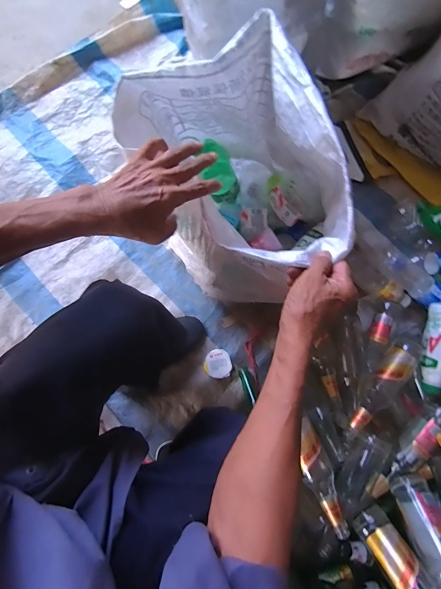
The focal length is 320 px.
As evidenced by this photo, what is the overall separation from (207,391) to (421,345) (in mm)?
507

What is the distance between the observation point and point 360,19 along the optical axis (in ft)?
2.429

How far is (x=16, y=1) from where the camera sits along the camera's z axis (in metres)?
1.050

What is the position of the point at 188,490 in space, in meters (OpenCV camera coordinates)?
(-0.036, 0.219, 0.362)

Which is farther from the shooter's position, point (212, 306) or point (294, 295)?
point (212, 306)

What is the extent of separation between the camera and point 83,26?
1.032m

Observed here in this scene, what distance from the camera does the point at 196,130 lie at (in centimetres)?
62.3

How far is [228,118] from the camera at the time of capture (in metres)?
0.581

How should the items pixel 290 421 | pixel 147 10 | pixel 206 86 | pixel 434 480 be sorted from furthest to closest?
pixel 147 10, pixel 434 480, pixel 206 86, pixel 290 421

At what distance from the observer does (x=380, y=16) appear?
28.56 inches

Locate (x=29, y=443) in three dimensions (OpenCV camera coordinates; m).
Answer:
(-0.234, 0.183, 0.396)

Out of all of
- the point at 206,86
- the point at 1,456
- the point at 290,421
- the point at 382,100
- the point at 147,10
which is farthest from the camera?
the point at 147,10

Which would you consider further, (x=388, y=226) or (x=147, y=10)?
(x=147, y=10)

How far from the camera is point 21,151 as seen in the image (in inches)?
35.50

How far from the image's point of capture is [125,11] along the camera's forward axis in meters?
0.988

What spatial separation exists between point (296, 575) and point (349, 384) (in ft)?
1.412

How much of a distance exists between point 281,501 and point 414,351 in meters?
0.598

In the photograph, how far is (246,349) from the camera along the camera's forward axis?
2.678ft

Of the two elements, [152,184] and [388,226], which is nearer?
[152,184]

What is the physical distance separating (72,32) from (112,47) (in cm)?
16.2

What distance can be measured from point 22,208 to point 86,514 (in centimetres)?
36.1

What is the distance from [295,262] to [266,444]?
0.722 ft

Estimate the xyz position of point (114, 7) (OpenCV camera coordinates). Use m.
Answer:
(-0.336, -0.905, 1.017)
